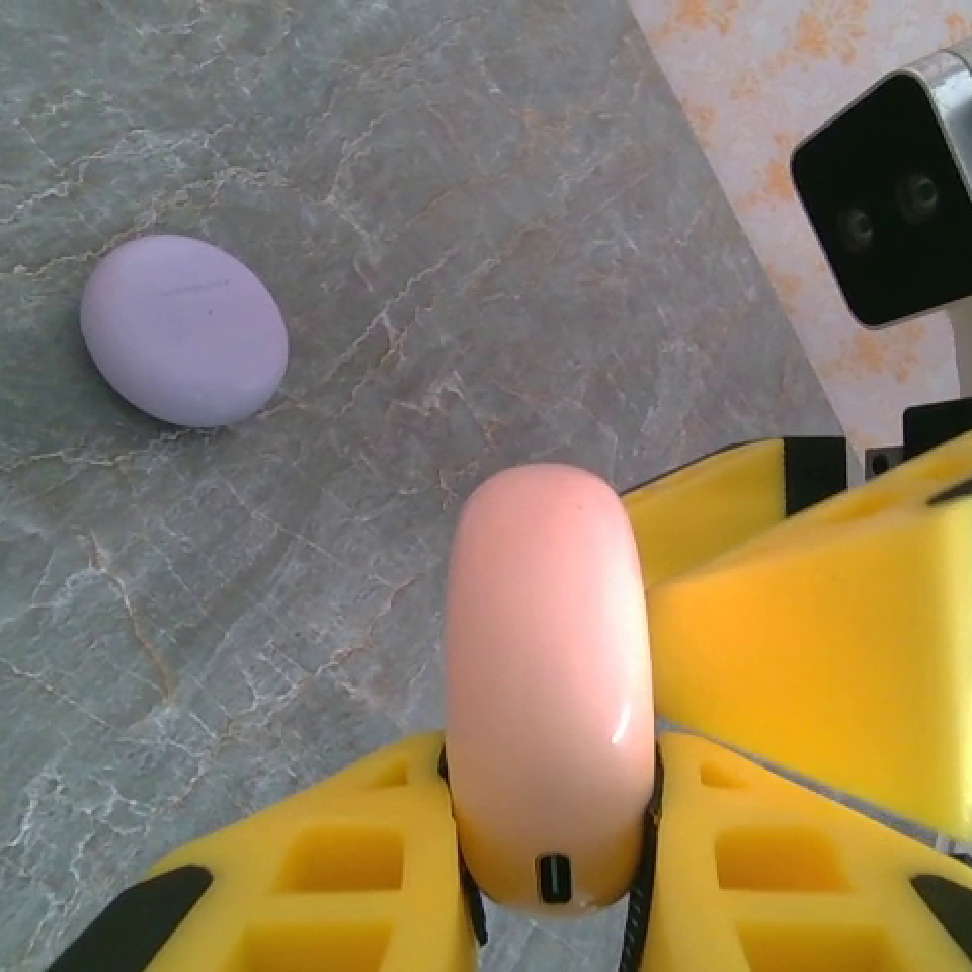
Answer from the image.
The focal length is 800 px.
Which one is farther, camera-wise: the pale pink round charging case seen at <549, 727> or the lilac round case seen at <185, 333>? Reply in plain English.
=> The lilac round case is further away.
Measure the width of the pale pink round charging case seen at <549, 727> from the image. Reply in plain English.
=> Looks like 0.7 inches.
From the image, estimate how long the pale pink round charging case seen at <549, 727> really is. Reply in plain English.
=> Estimated 1.7 inches.
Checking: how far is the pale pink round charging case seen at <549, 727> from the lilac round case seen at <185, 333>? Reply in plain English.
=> It comes to 6.3 inches.
